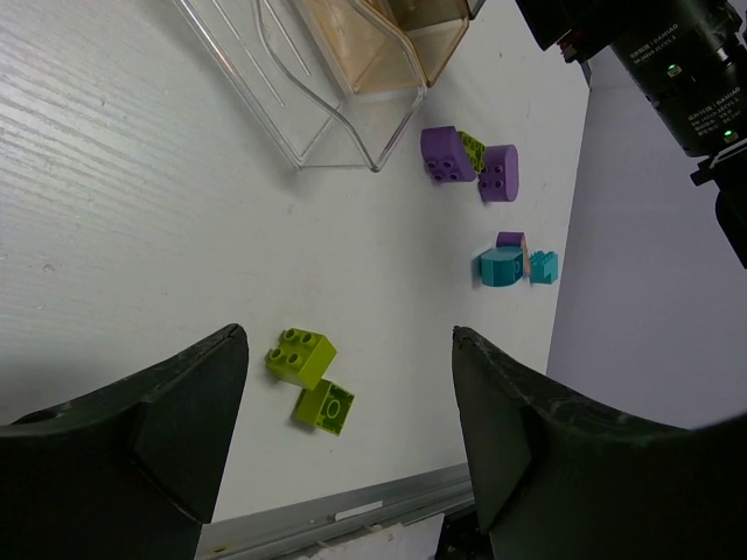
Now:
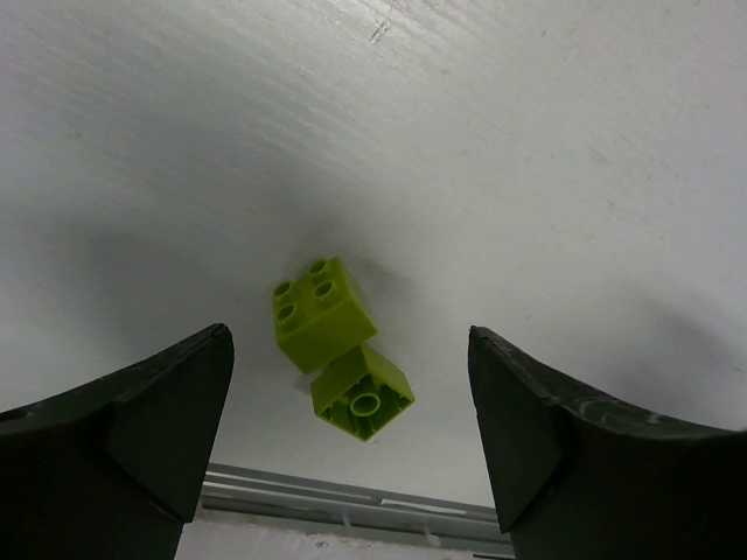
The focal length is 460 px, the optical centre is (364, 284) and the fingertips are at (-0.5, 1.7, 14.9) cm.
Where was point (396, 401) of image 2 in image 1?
[347, 399]
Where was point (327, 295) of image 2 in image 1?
[310, 341]
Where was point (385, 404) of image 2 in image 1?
[342, 405]
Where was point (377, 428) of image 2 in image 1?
[342, 423]
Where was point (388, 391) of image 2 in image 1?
[342, 393]
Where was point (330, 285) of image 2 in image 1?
[310, 335]
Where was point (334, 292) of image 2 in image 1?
[314, 336]
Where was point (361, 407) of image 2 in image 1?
[331, 411]
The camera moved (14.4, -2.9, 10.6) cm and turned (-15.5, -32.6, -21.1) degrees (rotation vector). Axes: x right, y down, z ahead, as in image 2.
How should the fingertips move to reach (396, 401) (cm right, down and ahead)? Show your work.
Same point in image 1: (347, 399)
Lens distortion: small
With the camera's turn undone = (347, 399) rotated by (15.5, 32.6, 21.1) degrees = (602, 316)
Shift in x = 602 - 396 = 206 px
Pixels from centre = 602 - 364 = 238 px
Depth = (focal length * move right - pixels from centre * move ahead) / shift = (460 * 14.4 - 238 * 10.6) / 206 = (6624 - 2522.8) / 206 = 4101.2 / 206 = 19.9 cm
Right of the camera = (x - centre x) * depth / focal length = (396 - 364) * 19.9 / 460 = 1.4 cm
Down from the camera = (y - centre y) * depth / focal length = (401 - 284) * 19.9 / 460 = 5.1 cm
Offset = (right, down, depth) - fingertips = (1.4, 5.1, 19.9) - (-0.5, 1.7, 14.9) = (1.9, 3.4, 5.0) cm
Between the fingers? no
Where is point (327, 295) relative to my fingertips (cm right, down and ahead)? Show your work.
Same point in image 1: (310, 341)
Lens distortion: small
With the camera's turn undone = (310, 341) rotated by (15.5, 32.6, 21.1) degrees = (588, 242)
Shift in x = 588 - 327 = 261 px
Pixels from centre = 588 - 364 = 224 px
Depth = (focal length * move right - pixels from centre * move ahead) / shift = (460 * 14.4 - 224 * 10.6) / 261 = (6624 - 2374.4) / 261 = 4249.6 / 261 = 16.3 cm
Right of the camera = (x - centre x) * depth / focal length = (327 - 364) * 16.3 / 460 = -1.3 cm
Down from the camera = (y - centre y) * depth / focal length = (295 - 284) * 16.3 / 460 = 0.4 cm
Offset = (right, down, depth) - fingertips = (-1.3, 0.4, 16.3) - (-0.5, 1.7, 14.9) = (-0.8, -1.3, 1.4) cm
Between the fingers? no
